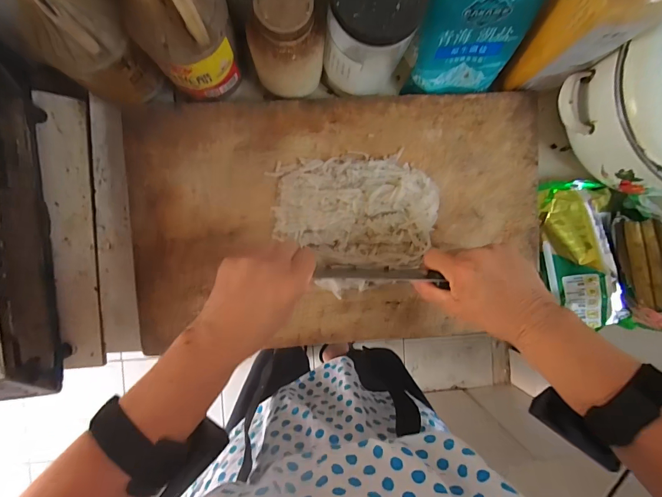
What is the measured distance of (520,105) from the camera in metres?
0.433

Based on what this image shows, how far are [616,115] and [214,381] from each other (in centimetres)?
47.9

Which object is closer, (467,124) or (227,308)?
(227,308)

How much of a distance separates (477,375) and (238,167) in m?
1.191

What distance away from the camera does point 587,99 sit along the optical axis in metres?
0.422

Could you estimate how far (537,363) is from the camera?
30.7cm

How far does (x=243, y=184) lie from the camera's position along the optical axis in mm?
416

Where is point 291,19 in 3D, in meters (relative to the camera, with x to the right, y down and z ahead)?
(-0.034, -0.196, 0.310)

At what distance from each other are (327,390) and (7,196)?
0.383 metres

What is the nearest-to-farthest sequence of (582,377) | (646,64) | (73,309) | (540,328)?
1. (582,377)
2. (540,328)
3. (646,64)
4. (73,309)

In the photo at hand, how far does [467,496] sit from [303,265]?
0.671 feet

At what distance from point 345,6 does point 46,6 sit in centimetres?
22.2

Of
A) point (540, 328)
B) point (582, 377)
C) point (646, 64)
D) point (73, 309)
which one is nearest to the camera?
point (582, 377)

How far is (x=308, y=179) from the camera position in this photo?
0.408m

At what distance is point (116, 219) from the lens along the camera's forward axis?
434 mm

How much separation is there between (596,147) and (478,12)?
220 mm

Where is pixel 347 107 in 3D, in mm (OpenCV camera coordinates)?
(19, -164, 420)

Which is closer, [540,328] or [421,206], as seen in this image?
[540,328]

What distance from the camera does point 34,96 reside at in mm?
418

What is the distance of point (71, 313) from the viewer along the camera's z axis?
1.402 feet

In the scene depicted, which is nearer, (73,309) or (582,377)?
(582,377)

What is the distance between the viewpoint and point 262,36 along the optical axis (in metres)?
0.329

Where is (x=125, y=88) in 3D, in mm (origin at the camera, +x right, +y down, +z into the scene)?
(-207, -161, 365)
